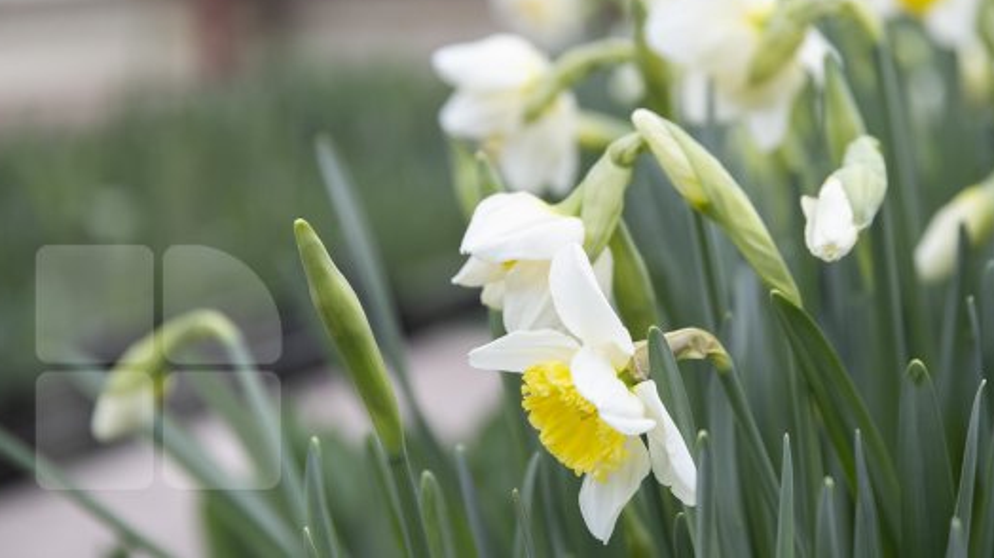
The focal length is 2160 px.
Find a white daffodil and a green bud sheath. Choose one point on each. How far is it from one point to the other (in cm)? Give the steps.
White daffodil: pixel (594, 397), depth ≈ 57.0 cm
Green bud sheath: pixel (351, 336), depth ≈ 60.8 cm
Gap across the image ≈ 7.1 cm
Depth gap = 60.8 − 57.0 = 3.8 cm
Distance = √(gap across the image² + depth gap²) = √(7.1² + 3.8²) = 8.1 cm
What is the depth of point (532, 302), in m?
0.64
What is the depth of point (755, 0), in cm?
83.4
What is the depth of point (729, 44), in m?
0.82
